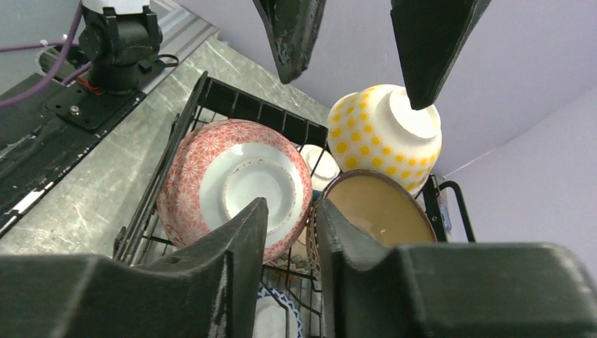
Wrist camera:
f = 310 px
[request] Could you estimate how far the brown bowl @ (372, 200) is from the camera? Answer in a sentence.
[reply] The camera is separated from the brown bowl @ (372, 200) by 263 mm.
[request] Could a parallel gripper set to 52 mm close around the yellow dotted bowl @ (384, 135)? Write 1 for yes and 0 for no.
[reply] 0
[request] Say the depth of the yellow dotted bowl @ (384, 135). Answer in a sentence.
[reply] The yellow dotted bowl @ (384, 135) lies at roughly 257 mm from the camera.
